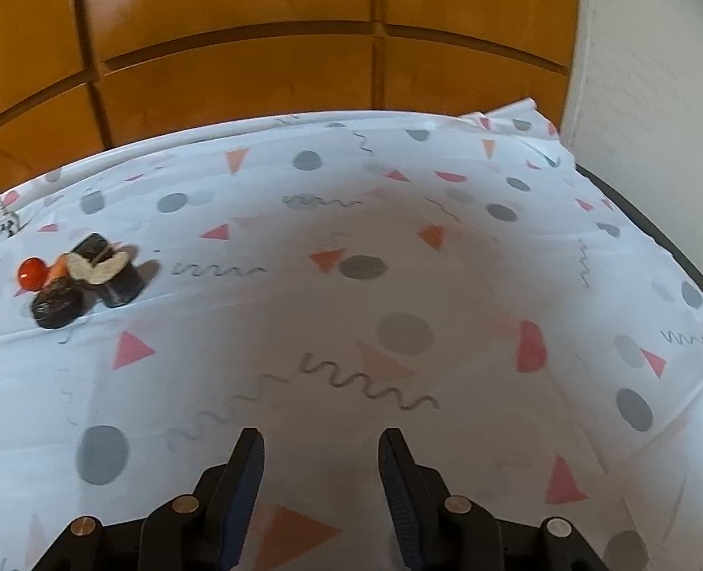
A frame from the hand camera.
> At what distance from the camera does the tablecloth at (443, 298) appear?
~20.7 centimetres
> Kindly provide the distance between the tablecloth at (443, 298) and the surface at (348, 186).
~16.1 centimetres
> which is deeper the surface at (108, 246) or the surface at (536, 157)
the surface at (536, 157)
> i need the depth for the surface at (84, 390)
~14.2 centimetres
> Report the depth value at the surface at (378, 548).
~9.8 centimetres
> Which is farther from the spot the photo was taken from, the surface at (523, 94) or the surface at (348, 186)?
the surface at (523, 94)
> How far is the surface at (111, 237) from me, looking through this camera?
~25.9 centimetres
